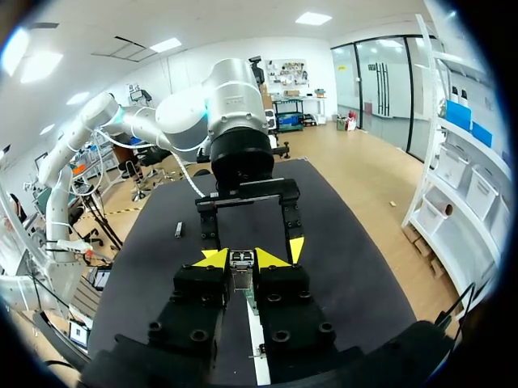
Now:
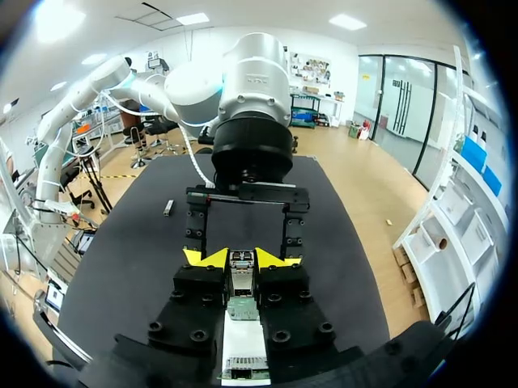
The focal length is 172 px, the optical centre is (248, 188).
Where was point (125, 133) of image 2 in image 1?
[121, 168]
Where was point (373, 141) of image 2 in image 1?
[362, 130]
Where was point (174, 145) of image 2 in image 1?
[170, 173]
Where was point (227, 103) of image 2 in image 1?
[214, 125]
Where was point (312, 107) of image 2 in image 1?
[296, 109]
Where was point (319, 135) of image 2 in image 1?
[308, 135]
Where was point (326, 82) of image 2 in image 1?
[305, 82]
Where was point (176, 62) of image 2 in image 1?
[157, 92]
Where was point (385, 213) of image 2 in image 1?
[387, 196]
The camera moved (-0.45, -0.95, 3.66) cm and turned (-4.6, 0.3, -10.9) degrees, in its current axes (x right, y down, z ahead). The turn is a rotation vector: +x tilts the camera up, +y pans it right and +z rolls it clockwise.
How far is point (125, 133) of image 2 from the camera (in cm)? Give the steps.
Same point in image 1: (121, 168)
Lens distortion: too large to triangulate
Depth by eye ≈ 185.7 cm
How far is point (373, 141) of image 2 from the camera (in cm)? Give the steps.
Same point in image 1: (362, 130)
Lens distortion: too large to triangulate
Depth by eye ≈ 306.5 cm
